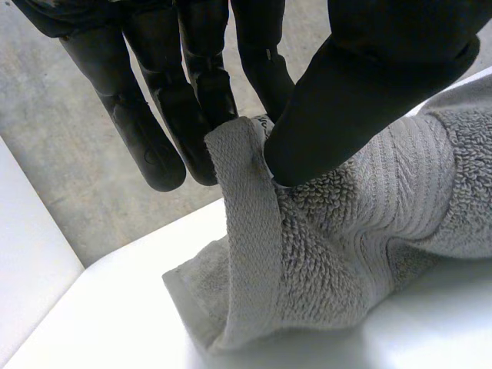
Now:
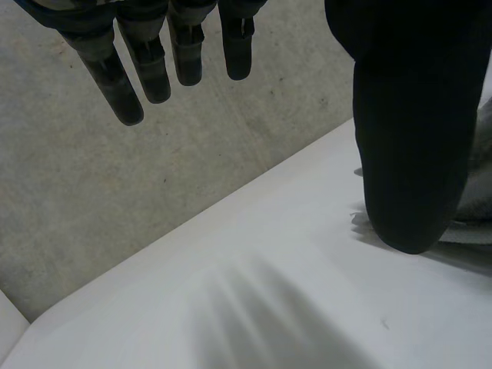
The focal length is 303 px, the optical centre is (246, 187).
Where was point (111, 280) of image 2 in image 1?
[164, 236]
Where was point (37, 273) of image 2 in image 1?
[94, 221]
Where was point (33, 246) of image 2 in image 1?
[92, 194]
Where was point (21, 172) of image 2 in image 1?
[86, 119]
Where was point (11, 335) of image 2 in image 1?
[69, 275]
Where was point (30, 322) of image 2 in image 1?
[84, 267]
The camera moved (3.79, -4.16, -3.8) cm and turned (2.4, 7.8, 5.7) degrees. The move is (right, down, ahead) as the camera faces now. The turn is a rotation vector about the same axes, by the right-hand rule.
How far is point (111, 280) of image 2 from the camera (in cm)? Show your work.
Match in image 1: (164, 236)
Lens distortion: small
Without the rotation = (164, 236) rotated by (-2.4, -7.8, -5.7) degrees = (123, 262)
Parallax in y = 262 - 280 = -18 px
Pixels from centre = 262 - 187 = 75 px
Depth = (focal length × move down - pixels from centre × move ahead) / parallax = (303 × (-4.16) - 75 × (-3.8)) / (-18) = (-1260.48 - (-285)) / (-18) = -975.48 / (-18) = 54.2 cm
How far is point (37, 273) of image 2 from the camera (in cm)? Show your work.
Match in image 1: (94, 221)
Lens distortion: small
Without the rotation = (94, 221) rotated by (-2.4, -7.8, -5.7) degrees = (42, 256)
Parallax in y = 256 - 273 = -17 px
Pixels from centre = 256 - 187 = 69 px
Depth = (focal length × move down - pixels from centre × move ahead) / parallax = (303 × (-4.16) - 69 × (-3.8)) / (-17) = (-1260.48 - (-262.2)) / (-17) = -998.28 / (-17) = 58.7 cm
